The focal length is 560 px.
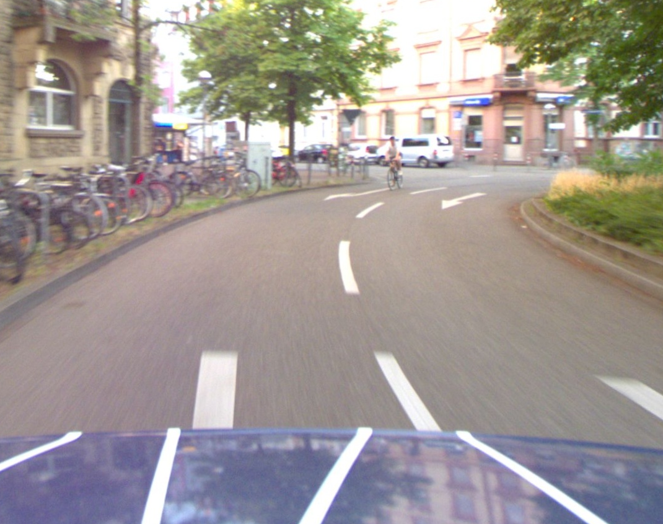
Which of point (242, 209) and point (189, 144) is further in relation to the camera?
point (189, 144)

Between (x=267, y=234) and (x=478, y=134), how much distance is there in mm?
31525

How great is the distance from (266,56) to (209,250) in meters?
15.1

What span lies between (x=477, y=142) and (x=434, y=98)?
7322 mm

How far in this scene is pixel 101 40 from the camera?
13.9 metres

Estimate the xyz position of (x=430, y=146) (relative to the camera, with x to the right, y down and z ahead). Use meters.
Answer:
(5.50, -6.86, 35.55)

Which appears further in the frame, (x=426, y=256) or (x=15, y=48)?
(x=15, y=48)

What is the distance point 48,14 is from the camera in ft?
39.5

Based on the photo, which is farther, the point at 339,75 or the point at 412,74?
the point at 412,74

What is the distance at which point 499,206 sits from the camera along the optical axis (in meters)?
16.0

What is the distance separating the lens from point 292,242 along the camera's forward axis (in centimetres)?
942

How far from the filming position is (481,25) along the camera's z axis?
1458 inches

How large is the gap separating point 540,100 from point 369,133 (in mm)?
12065

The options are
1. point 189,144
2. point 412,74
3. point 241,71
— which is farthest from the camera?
point 412,74

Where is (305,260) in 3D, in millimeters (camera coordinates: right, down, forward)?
(-425, -15, 8157)

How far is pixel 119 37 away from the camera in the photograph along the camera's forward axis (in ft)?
52.8

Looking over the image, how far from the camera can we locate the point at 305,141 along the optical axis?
49654mm

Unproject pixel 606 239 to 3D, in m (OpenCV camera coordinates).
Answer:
(3.47, -0.40, 8.89)

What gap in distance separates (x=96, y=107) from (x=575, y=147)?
31.6 metres

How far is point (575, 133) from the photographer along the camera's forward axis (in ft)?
127

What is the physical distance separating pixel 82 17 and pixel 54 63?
153 centimetres

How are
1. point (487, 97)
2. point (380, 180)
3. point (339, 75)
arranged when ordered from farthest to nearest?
point (487, 97), point (380, 180), point (339, 75)

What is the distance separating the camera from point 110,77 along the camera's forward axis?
15896mm
